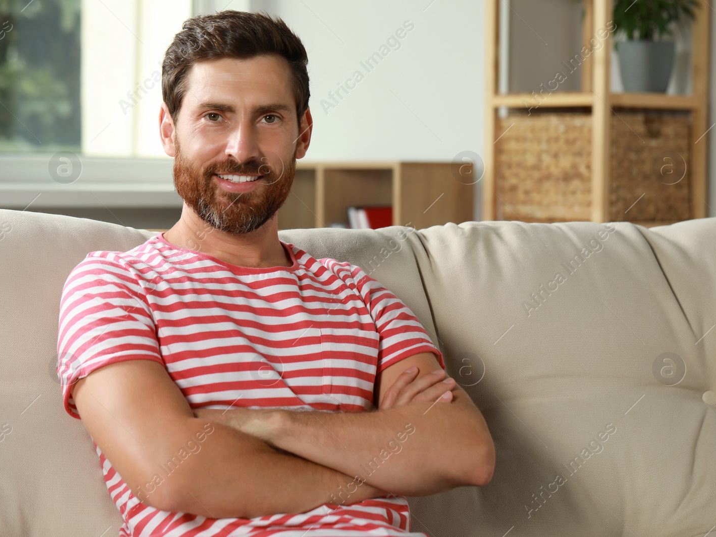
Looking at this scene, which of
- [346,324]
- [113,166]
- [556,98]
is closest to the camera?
[346,324]

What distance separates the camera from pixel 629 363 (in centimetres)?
145

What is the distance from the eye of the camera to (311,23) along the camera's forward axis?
11.2 feet

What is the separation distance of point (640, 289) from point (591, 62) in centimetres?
150

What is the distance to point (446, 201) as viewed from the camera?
2.99m

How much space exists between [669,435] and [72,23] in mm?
2669

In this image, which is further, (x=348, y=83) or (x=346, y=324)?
(x=348, y=83)

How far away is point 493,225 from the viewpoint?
160 cm

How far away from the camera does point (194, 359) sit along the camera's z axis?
1061 millimetres

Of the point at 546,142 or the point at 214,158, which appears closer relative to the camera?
the point at 214,158

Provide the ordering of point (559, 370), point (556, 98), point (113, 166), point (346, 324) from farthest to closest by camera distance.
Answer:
point (113, 166) → point (556, 98) → point (559, 370) → point (346, 324)

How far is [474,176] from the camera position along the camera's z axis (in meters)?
3.09

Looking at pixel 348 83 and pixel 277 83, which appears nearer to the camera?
pixel 277 83

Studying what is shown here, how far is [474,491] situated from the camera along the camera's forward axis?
1293 mm

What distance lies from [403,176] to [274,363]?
1.83 metres

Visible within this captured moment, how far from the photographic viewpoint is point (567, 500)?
51.7 inches

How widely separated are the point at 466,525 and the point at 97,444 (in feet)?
1.97

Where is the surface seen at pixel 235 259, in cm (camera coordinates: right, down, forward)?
(-20, -1, 126)

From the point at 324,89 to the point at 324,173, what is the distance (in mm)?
564

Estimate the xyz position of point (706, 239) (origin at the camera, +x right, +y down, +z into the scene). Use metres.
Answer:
(0.73, -0.06, 1.64)

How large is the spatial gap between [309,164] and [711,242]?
1.75m

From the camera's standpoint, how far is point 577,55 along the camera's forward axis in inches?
114

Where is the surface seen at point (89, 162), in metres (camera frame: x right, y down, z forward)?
(-1.06, -0.42, 3.11)
